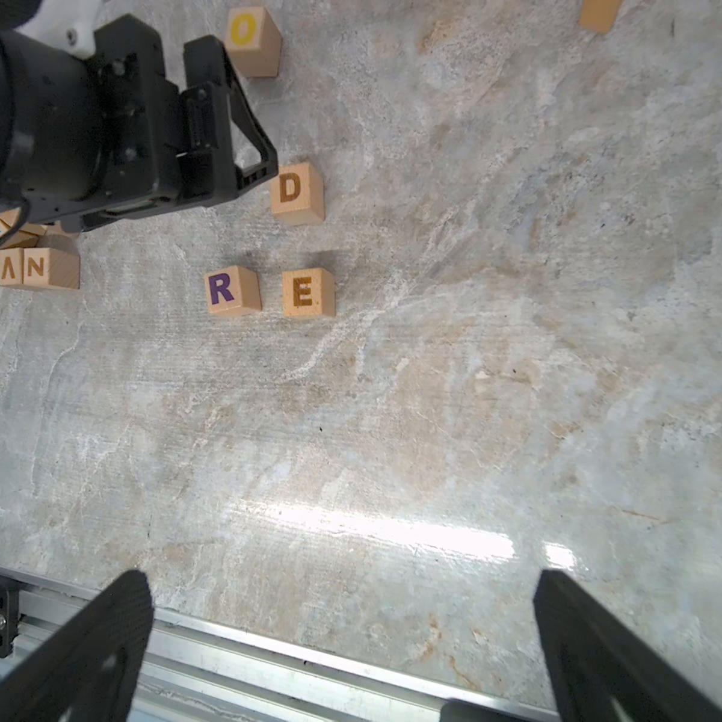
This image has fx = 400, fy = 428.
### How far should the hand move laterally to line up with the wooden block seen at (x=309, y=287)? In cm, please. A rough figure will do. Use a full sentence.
The left/right displacement of the wooden block seen at (x=309, y=287) relative to the tool tip is 3 centimetres left.

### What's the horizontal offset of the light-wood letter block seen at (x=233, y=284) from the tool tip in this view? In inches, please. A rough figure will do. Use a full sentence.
The side offset from the fingertips to the light-wood letter block seen at (x=233, y=284) works out to 3 inches left.

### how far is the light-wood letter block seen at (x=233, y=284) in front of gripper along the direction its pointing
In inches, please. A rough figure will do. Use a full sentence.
The approach-axis offset between the TCP and the light-wood letter block seen at (x=233, y=284) is 9 inches.

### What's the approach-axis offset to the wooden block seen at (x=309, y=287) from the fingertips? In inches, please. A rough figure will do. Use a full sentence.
The remaining forward travel before the fingers are even with the wooden block seen at (x=309, y=287) is 8 inches.

